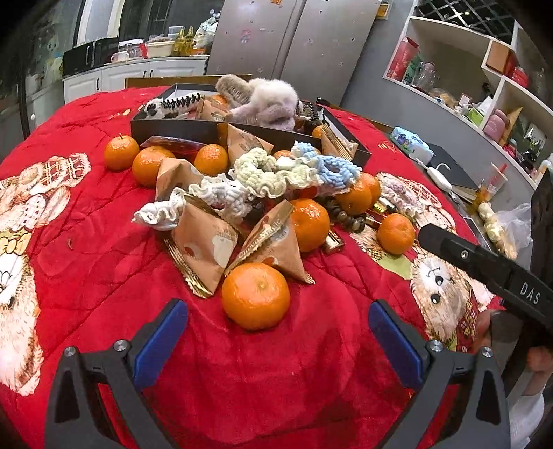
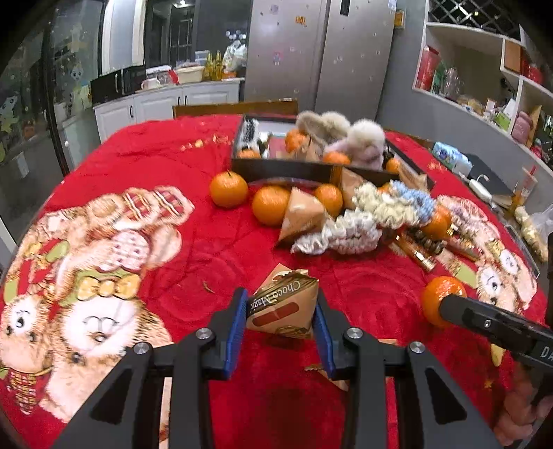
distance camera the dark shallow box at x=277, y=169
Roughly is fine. roughly 25 cm
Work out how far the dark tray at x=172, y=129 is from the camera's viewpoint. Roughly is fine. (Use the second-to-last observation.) roughly 20 cm
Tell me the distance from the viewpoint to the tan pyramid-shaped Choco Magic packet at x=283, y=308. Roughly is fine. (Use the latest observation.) roughly 10 cm
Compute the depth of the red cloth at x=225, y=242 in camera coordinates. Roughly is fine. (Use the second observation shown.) roughly 19 cm
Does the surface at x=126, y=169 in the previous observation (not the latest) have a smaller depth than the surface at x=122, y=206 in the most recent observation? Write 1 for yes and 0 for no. 1
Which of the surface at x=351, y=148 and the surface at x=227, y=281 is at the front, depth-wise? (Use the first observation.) the surface at x=227, y=281
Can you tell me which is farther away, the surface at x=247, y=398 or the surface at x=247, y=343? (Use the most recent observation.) the surface at x=247, y=343
